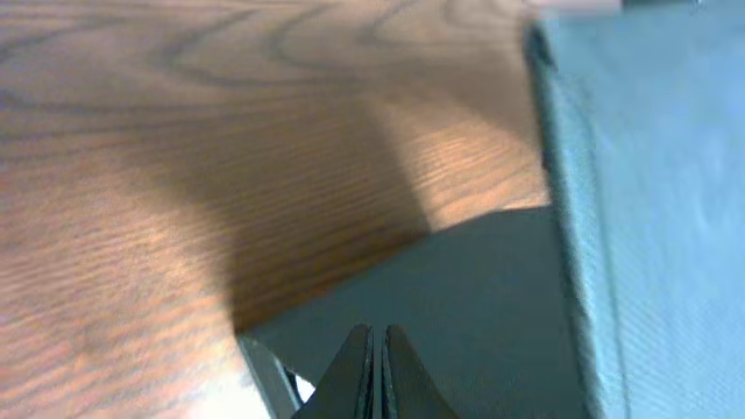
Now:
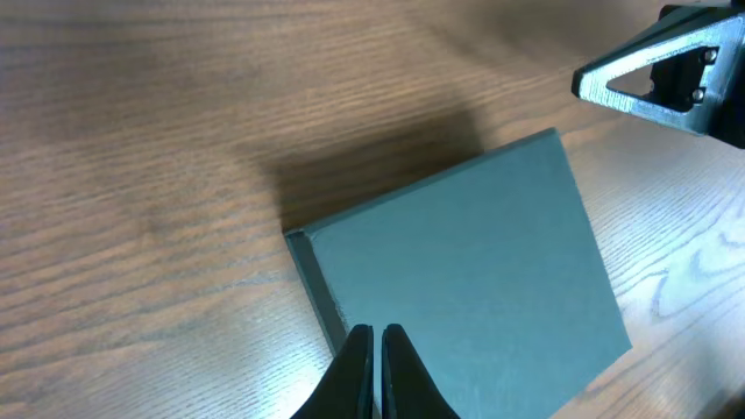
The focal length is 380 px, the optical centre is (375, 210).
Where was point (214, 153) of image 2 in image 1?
[160, 258]
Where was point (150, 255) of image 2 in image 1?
[85, 378]
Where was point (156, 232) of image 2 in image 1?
[93, 351]
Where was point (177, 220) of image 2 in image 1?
[118, 335]
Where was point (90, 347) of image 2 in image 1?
out of view
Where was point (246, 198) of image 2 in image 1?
[195, 302]
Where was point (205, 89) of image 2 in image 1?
[150, 193]
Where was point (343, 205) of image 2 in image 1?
[297, 298]
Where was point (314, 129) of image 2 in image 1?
[265, 225]
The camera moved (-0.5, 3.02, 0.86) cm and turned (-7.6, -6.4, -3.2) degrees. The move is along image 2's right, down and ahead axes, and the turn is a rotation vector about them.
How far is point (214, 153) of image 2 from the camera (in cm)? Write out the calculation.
Match in image 1: (160, 258)
Lens distortion: small
Corrected for the turn = (160, 258) rotated by (7.6, 6.4, 3.2) degrees = (213, 196)
Shift in y = 196 − 153 = 43 px
Pixels from centre = 196 − 210 = -14 px
Depth = (focal length × move down − pixels from centre × move ahead) / shift = (380 × 3.02 − (-14) × 0.86) / 43 = (1147.6 − (-12.04)) / 43 = 1159.64 / 43 = 27.0 cm
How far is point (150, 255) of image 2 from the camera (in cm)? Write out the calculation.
Match in image 1: (85, 378)
Lens distortion: small
Corrected for the turn = (85, 378) rotated by (7.6, 6.4, 3.2) degrees = (151, 298)
Shift in y = 298 − 255 = 43 px
Pixels from centre = 298 − 210 = 88 px
Depth = (focal length × move down − pixels from centre × move ahead) / shift = (380 × 3.02 − 88 × 0.86) / 43 = (1147.6 − 75.68) / 43 = 1071.92 / 43 = 24.9 cm
